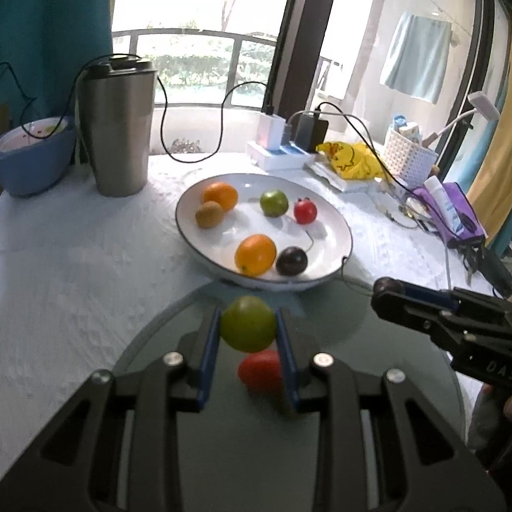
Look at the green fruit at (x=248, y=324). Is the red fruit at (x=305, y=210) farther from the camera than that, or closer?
farther
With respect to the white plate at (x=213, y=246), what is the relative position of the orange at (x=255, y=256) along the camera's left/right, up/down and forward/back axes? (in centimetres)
right 3.7cm, down 0.9cm, back 3.6cm
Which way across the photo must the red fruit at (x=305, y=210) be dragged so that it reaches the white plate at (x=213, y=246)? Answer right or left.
left
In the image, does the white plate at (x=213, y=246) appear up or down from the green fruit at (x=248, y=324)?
up
